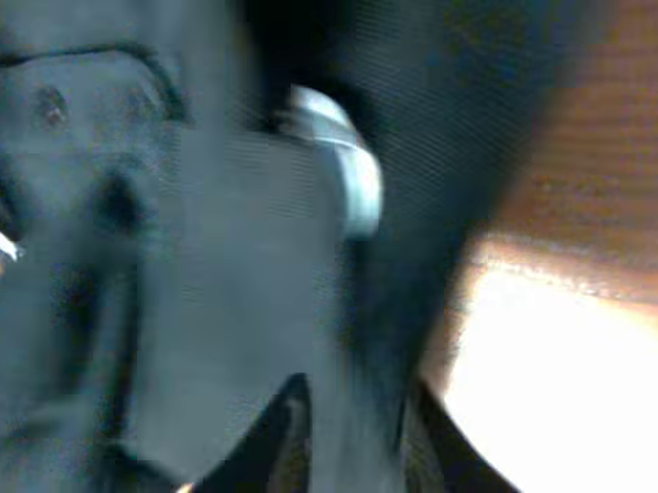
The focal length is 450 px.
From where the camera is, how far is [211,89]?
14.3cm

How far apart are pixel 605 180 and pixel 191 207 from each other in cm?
12.7

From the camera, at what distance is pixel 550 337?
126mm

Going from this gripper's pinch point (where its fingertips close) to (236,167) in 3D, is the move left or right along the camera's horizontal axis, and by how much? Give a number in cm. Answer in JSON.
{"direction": "left", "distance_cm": 3.4}

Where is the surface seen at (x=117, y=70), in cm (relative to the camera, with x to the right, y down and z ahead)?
(-7.1, -5.9, 15.2)

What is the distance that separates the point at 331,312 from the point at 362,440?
43mm

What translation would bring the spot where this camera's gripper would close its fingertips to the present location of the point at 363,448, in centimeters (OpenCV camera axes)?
(0.6, 3.0, 4.6)

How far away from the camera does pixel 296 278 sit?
0.140m

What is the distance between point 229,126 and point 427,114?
61mm

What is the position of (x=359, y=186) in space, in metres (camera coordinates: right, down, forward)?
(0.009, -0.017, 0.129)

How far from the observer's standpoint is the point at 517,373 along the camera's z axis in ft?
0.432

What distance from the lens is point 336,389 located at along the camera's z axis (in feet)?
0.465

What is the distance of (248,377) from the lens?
15.6 centimetres

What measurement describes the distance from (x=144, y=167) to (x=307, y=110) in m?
0.065

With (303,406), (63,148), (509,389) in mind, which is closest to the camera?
(303,406)

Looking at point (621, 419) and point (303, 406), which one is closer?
point (303, 406)

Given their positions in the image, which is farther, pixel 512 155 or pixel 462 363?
pixel 462 363

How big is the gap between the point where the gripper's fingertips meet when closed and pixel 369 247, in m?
0.051

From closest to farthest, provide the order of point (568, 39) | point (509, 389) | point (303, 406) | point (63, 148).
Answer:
1. point (303, 406)
2. point (568, 39)
3. point (509, 389)
4. point (63, 148)

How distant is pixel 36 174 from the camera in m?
0.165

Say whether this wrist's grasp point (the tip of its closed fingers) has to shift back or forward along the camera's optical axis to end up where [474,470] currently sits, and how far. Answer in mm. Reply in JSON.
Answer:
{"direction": "back", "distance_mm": 39}

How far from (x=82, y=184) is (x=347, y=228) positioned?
0.329ft

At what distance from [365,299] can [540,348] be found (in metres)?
0.054

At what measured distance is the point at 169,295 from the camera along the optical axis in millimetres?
164

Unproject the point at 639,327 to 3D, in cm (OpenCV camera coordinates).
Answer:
(8.4, 2.2, 11.5)

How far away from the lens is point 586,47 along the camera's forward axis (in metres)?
0.109

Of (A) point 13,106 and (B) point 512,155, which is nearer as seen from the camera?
(B) point 512,155
